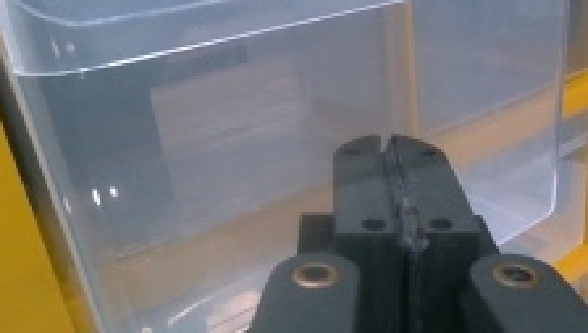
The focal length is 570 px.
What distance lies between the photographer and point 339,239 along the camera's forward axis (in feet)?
0.275

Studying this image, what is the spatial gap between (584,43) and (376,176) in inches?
7.35

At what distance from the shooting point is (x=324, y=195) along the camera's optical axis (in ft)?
0.497

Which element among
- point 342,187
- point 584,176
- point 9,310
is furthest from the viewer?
point 584,176

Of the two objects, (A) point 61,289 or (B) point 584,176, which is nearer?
(A) point 61,289

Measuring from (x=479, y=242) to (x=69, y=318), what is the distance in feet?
0.326

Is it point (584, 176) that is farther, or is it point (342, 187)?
point (584, 176)

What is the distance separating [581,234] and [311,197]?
0.205 meters

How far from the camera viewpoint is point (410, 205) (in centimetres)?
9.1

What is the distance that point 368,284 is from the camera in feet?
0.276

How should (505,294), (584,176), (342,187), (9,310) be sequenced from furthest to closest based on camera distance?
(584,176)
(9,310)
(342,187)
(505,294)

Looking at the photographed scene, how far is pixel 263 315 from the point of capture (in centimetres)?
6.7

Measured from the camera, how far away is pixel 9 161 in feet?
0.397

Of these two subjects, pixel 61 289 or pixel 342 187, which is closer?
pixel 342 187

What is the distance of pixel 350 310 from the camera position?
0.067 metres

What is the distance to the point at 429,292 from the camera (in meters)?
0.082

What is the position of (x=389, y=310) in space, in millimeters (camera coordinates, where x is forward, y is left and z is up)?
(85, -14, -21)

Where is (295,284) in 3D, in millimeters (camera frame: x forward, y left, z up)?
(73, 0, -15)

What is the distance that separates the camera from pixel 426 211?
0.087 m

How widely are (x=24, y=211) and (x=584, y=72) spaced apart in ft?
0.760

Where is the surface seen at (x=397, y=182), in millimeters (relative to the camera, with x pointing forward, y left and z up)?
(108, -20, -3)

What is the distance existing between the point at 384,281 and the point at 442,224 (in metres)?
0.012

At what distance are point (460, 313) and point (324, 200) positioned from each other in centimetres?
7.2
